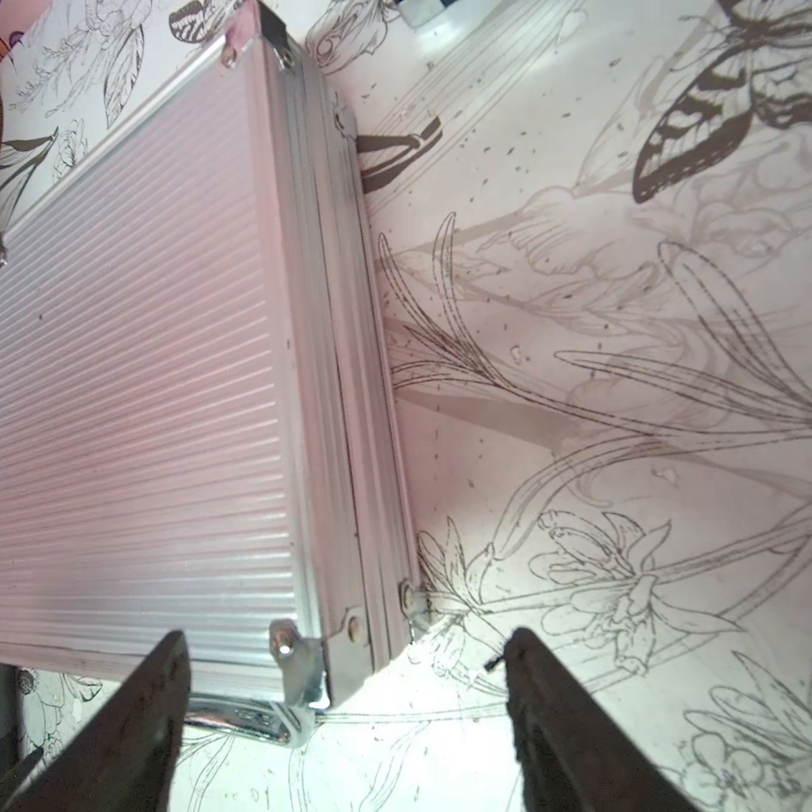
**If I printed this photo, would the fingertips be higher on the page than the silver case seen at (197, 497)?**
No.

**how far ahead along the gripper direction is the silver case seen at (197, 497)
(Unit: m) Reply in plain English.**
The forward offset of the silver case seen at (197, 497) from the gripper's fingertips along the approach axis is 0.061 metres.

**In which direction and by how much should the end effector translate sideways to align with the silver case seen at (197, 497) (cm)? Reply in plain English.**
With respect to the gripper tips, the lateral displacement of the silver case seen at (197, 497) is 5.1 centimetres left.

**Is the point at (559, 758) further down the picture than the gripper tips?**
Yes.

